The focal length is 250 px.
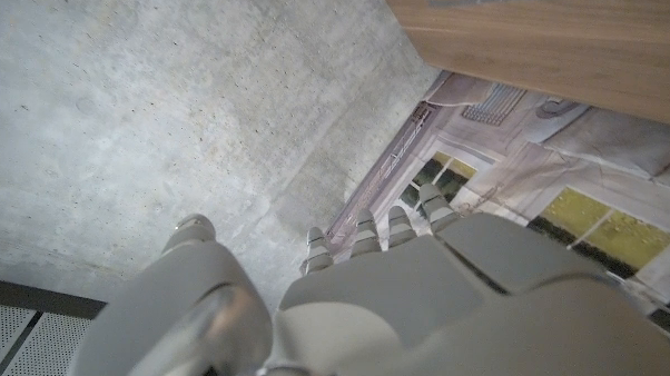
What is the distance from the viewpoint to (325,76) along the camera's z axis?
0.883 m

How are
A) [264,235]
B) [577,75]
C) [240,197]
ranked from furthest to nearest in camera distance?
[264,235] → [240,197] → [577,75]

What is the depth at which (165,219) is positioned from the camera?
3.036 ft

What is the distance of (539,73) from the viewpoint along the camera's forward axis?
58.0 centimetres

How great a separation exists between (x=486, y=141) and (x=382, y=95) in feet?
1.406

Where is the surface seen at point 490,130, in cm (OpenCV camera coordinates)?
(42.8, -14.5, 70.7)

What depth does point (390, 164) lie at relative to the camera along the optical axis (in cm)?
93.8

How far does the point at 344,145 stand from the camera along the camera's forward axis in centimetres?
103.3

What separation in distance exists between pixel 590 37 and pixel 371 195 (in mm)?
645

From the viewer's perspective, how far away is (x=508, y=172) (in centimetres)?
62.2

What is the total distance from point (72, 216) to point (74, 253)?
0.499 ft

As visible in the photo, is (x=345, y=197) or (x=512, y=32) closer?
(x=512, y=32)

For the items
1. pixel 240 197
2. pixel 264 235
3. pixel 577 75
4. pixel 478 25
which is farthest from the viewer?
pixel 264 235

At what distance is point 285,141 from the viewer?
0.944m

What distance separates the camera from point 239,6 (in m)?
0.717

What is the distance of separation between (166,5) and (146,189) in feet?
1.786

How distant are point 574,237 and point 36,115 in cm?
132.5

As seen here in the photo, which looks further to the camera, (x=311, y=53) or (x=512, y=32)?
(x=311, y=53)

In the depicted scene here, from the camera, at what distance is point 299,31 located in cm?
79.5

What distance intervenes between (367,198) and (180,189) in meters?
0.701

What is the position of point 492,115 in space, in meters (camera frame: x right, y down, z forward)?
(0.443, -0.189, 0.724)

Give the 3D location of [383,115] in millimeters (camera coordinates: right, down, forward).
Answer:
(195, -273, 1028)

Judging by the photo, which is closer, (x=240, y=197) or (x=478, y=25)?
(x=478, y=25)
